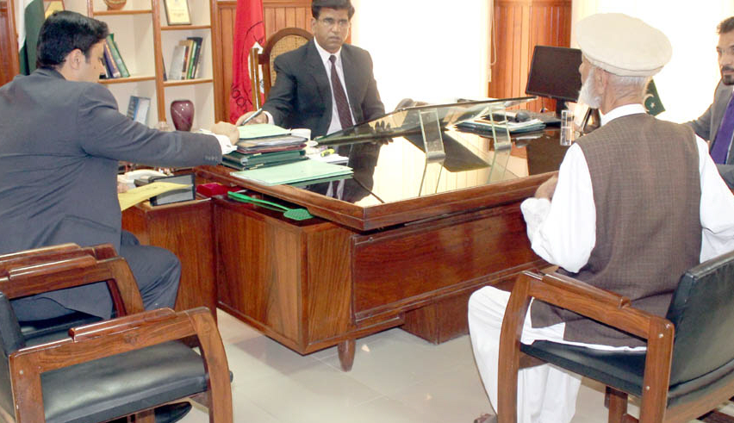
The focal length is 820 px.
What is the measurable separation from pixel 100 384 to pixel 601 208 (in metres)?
1.21

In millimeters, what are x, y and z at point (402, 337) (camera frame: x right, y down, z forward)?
(143, 501, 3260)

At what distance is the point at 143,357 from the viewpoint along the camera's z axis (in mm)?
1926

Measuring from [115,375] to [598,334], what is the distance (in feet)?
3.76

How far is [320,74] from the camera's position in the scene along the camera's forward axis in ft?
12.4

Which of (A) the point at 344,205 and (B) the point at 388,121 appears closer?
(A) the point at 344,205

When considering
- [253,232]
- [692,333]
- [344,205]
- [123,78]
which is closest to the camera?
[692,333]

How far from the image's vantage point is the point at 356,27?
5460 millimetres

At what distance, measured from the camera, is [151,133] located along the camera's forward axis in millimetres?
2292

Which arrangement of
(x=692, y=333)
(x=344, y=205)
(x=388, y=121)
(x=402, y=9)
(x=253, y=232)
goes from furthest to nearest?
(x=402, y=9)
(x=388, y=121)
(x=253, y=232)
(x=344, y=205)
(x=692, y=333)

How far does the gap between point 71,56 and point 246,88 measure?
260cm

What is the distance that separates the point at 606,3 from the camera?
5.83 m

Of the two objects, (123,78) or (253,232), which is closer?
(253,232)

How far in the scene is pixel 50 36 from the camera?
7.26 ft

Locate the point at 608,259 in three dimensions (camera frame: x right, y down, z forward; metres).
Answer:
(0.59, 0.12, 1.97)

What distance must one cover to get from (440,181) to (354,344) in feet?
2.37

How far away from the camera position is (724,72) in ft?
10.3

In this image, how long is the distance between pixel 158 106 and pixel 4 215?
2.53 meters

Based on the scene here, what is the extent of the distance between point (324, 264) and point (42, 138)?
905 millimetres

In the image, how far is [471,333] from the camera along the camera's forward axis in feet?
7.62

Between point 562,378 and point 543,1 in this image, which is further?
point 543,1

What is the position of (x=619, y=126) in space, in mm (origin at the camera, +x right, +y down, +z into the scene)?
(607, -205, 1950)

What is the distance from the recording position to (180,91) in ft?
16.0
